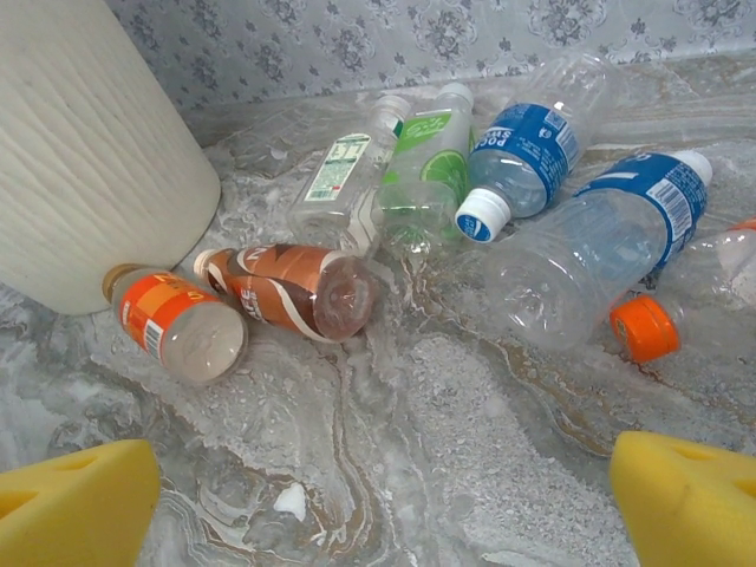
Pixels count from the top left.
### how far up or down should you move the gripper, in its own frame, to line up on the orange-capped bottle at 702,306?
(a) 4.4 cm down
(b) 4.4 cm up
(a) 4.4 cm down

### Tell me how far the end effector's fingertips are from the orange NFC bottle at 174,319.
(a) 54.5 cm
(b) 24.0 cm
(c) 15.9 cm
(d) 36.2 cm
(b) 24.0 cm

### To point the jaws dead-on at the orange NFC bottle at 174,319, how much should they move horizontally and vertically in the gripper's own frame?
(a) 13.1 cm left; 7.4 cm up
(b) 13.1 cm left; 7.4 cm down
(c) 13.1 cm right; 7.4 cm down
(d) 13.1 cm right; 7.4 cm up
(b) 13.1 cm left; 7.4 cm down

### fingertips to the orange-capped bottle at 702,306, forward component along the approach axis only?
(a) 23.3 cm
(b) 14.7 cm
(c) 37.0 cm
(b) 14.7 cm

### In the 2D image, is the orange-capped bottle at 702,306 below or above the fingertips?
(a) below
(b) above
(b) above

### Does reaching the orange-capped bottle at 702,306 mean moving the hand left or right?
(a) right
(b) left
(a) right

